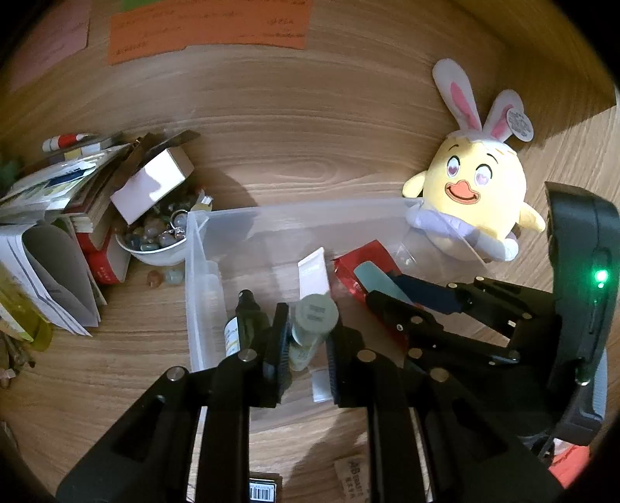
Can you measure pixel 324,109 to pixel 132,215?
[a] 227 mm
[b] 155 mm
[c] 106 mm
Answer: a
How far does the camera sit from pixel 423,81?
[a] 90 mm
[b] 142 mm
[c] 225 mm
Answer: c
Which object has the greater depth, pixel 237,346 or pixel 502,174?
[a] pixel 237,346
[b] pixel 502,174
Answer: b
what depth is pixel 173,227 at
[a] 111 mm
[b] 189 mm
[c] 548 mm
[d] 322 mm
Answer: b
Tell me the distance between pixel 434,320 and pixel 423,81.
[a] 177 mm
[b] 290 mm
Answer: b
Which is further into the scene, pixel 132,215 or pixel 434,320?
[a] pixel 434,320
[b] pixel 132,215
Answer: b
